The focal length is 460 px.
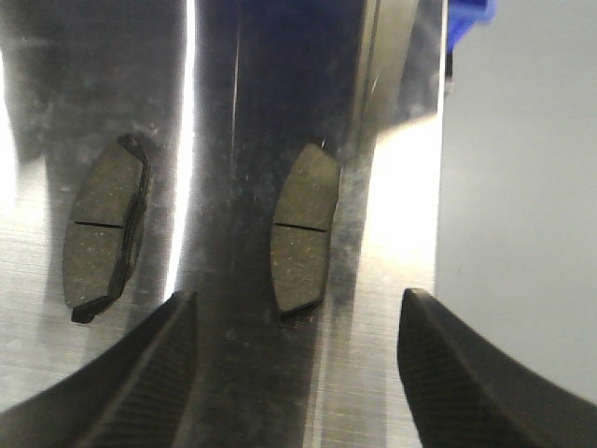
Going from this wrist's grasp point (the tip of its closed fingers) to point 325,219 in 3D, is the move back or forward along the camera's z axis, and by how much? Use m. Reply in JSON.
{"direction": "forward", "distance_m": 0.150}

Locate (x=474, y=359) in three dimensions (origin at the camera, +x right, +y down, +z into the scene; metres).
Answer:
(0.031, 0.027, 0.084)

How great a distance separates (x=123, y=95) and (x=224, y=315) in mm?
162

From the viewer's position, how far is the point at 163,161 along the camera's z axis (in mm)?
297

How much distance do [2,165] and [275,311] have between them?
0.653 ft

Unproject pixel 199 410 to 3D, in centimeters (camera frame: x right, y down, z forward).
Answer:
(-5.6, 11.1, 25.8)

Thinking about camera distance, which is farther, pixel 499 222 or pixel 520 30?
pixel 520 30

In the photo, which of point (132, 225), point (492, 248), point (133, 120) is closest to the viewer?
point (132, 225)

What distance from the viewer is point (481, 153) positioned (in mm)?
1063

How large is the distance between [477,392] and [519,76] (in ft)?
3.90

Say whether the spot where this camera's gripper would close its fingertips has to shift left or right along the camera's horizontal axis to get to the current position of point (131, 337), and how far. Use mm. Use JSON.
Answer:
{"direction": "left", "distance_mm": 33}

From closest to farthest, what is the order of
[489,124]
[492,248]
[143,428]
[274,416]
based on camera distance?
[143,428], [274,416], [492,248], [489,124]

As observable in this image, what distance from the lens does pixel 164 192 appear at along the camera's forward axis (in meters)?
0.29

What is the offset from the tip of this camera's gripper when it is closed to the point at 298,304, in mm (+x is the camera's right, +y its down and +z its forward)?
(-1, 23, 138)

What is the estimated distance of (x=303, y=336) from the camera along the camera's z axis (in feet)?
0.87

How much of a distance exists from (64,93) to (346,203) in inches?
7.95

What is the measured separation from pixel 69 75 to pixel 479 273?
0.88 meters

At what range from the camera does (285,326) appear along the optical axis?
266 millimetres

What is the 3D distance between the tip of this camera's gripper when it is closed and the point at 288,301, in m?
0.14

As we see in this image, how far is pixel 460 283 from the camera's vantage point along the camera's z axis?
39.75 inches

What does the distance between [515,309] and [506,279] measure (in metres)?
0.06

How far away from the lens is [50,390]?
0.07m

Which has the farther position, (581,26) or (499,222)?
(581,26)

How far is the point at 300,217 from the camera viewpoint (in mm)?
271

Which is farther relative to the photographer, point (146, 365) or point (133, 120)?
point (133, 120)

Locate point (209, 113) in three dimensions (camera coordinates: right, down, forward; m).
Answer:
(-0.059, -0.063, 0.305)

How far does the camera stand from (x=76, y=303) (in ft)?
0.86
